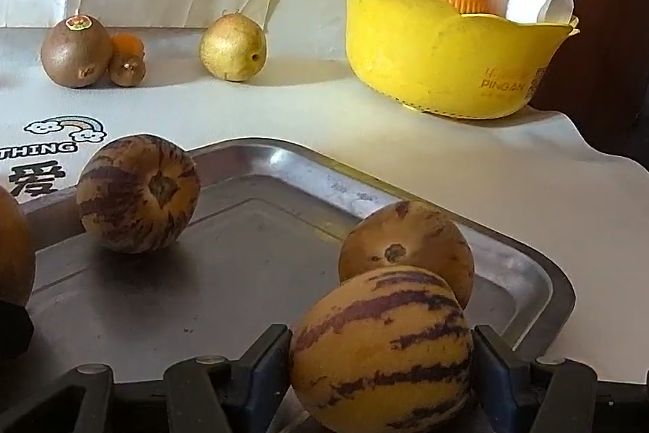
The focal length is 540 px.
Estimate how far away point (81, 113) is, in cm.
31.8
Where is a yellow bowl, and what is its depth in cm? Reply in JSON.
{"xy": [474, 66], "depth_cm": 38.5}
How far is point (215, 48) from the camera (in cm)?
39.6
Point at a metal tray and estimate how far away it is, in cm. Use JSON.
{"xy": [253, 259], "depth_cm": 22.6}
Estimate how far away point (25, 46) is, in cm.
35.8
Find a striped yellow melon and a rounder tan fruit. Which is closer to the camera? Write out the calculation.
Striped yellow melon: at (381, 357), depth ≈ 11.1 cm
Rounder tan fruit: at (402, 233), depth ≈ 18.7 cm
Depths: 11.1 < 18.7
Closer to the camera: striped yellow melon
